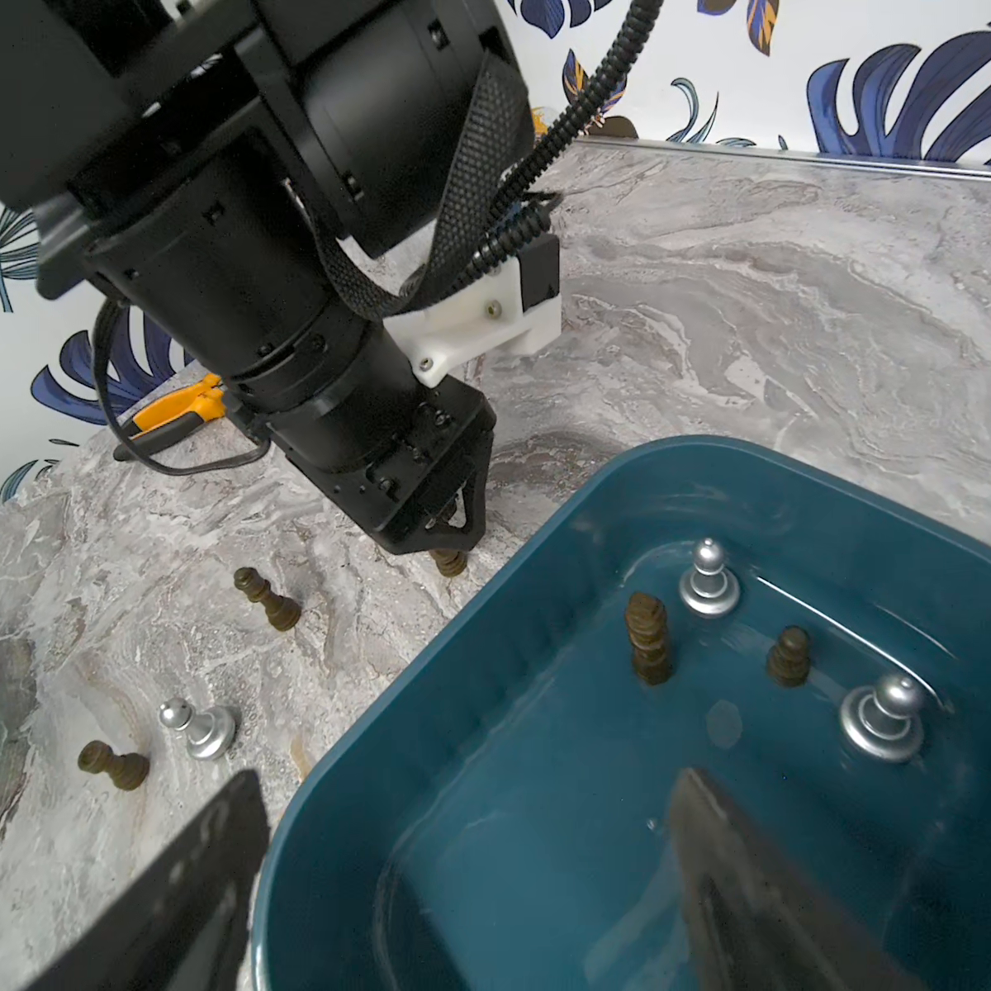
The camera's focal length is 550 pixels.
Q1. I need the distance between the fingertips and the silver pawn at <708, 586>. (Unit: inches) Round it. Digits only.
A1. 7

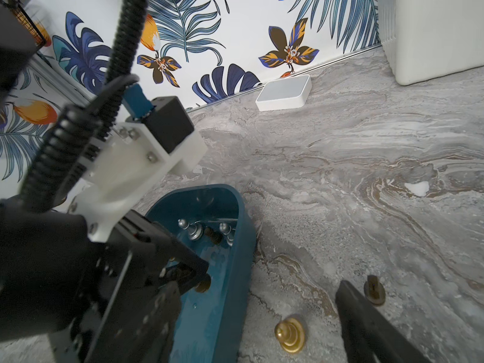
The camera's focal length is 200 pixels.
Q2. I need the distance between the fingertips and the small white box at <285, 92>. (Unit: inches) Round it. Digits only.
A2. 15

